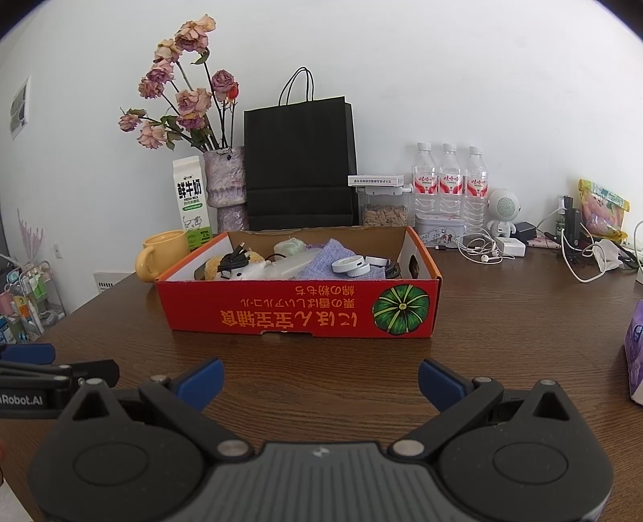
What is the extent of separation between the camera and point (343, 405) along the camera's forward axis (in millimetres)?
234

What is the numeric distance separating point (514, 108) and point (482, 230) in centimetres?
33.6

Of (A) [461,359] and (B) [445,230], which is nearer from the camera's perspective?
(A) [461,359]

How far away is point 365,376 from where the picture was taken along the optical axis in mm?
265

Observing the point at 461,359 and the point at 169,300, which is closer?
the point at 461,359

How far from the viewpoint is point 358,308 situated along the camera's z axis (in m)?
0.301

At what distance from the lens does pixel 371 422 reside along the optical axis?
0.215 meters

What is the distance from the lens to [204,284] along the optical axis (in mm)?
310

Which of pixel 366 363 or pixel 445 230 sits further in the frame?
pixel 445 230

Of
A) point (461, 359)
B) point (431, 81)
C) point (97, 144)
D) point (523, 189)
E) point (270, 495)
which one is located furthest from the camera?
point (97, 144)

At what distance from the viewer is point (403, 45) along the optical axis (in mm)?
523

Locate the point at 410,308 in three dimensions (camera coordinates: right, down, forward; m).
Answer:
(0.089, 0.018, 0.294)

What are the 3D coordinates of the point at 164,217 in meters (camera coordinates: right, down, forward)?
(-0.530, -0.245, 0.884)

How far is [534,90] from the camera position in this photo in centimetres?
47.6

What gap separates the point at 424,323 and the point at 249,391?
18.7 centimetres

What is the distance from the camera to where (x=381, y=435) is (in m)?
0.202

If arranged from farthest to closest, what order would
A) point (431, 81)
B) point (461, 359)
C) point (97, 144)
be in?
point (97, 144)
point (431, 81)
point (461, 359)

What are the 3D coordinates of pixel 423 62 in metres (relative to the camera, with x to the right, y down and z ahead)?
(0.243, -0.547, 0.531)

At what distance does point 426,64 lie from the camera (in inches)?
20.94

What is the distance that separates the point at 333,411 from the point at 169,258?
44.1cm

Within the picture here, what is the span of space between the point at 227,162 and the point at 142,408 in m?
0.684

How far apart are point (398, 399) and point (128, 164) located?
1108 millimetres

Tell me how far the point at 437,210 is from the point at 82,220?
4.605ft
